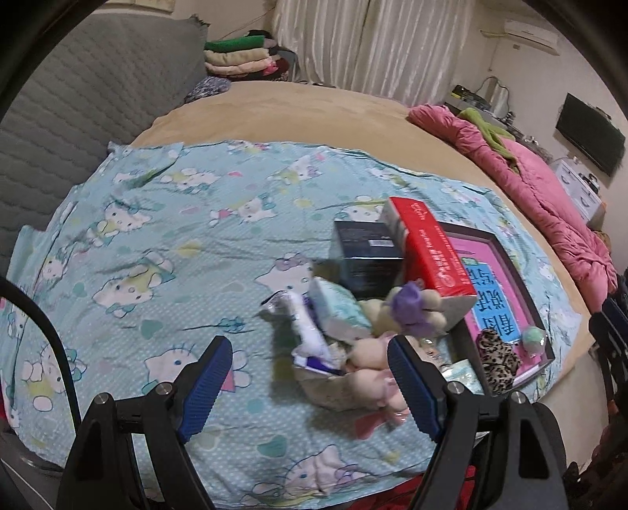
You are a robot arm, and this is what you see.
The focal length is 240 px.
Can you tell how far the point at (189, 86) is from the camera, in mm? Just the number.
896
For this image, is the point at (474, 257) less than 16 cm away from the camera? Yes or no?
no
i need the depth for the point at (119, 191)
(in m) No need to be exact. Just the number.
0.32
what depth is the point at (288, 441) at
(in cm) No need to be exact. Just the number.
19
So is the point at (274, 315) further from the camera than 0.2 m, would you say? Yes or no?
yes
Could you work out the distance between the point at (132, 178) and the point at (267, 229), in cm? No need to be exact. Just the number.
31
